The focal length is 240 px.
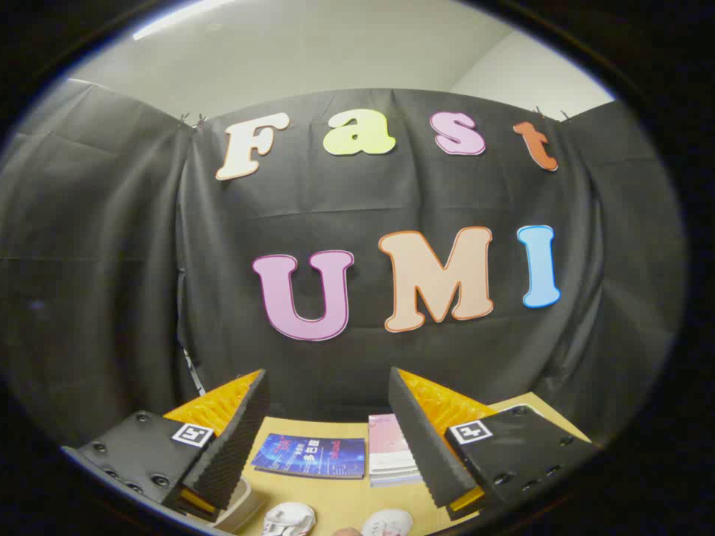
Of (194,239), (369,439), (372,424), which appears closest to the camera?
(369,439)

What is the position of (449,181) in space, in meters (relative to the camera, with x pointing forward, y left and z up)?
(0.683, -0.291, 0.311)

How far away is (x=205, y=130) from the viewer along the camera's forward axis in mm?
760

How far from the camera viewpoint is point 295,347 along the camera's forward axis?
2.383ft

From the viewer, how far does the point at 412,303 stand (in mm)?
690

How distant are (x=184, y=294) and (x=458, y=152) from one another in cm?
110.5

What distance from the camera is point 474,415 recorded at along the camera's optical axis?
0.264ft

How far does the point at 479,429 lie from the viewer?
6.3 cm

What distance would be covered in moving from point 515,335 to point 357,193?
0.730m

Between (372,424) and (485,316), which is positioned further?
(485,316)

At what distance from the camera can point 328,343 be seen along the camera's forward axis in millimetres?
711

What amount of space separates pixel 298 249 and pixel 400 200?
34.9 cm

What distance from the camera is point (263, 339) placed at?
29.10 inches

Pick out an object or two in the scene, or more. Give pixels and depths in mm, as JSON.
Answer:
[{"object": "blue booklet", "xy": [308, 455], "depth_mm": 407}]

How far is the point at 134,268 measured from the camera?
0.553 meters

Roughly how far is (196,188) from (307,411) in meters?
1.044

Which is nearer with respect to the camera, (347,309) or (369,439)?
(369,439)

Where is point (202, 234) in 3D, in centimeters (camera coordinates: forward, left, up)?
(74.1, 55.1, 14.3)
